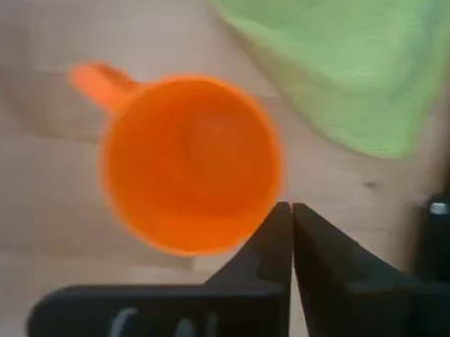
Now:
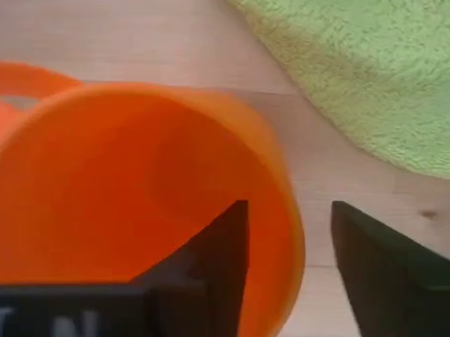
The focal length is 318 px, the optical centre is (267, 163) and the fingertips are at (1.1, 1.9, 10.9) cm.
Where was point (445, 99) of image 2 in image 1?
[376, 103]
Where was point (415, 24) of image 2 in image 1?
[356, 55]
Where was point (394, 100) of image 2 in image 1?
[343, 102]
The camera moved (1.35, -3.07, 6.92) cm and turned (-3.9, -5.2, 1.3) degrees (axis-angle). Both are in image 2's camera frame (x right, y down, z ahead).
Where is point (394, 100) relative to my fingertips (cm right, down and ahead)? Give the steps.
In image 1: (343, 102)
Lens distortion: small
Corrected for the turn = (343, 102) rotated by (3.9, 5.2, -1.3) degrees = (374, 75)
Parallax in y = 75 - 100 = -25 px
Pixels from centre = 75 - 163 = -88 px
Depth = (focal length × move down - pixels from centre × move ahead) / parallax = (318 × (-3.07) - (-88) × 6.92) / (-25) = (-976.26 - (-608.96)) / (-25) = -367.3 / (-25) = 14.7 cm
Right of the camera = (x - centre x) × depth / focal length = (394 - 267) × 14.7 / 318 = 5.9 cm
Down from the camera = (y - centre y) × depth / focal length = (100 - 163) × 14.7 / 318 = -2.9 cm
Offset = (right, down, depth) - fingertips = (5.9, -2.9, 14.7) - (1.1, 1.9, 10.9) = (4.8, -4.8, 3.8) cm
Between the fingers? no
